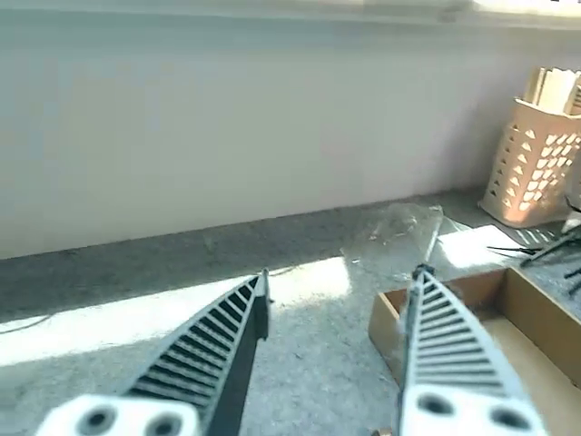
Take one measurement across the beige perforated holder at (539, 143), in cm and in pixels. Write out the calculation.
Actual size: about 15.9 cm
Opposite edges: (518, 227), (549, 113)
Apparent size = sqrt((549 - 518)^2 + (227 - 113)^2) = 118 px
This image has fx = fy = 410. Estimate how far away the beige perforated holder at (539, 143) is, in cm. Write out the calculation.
Distance = focal length * actual size / apparent size = 410 * 15.9 / 118 = 55.2 cm
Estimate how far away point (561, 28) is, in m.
0.544
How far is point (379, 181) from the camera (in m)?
0.587
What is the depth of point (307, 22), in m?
0.434
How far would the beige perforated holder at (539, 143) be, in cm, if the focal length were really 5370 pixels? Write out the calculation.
Distance = focal length * actual size / apparent size = 5370 * 15.9 / 118 = 723.6 cm
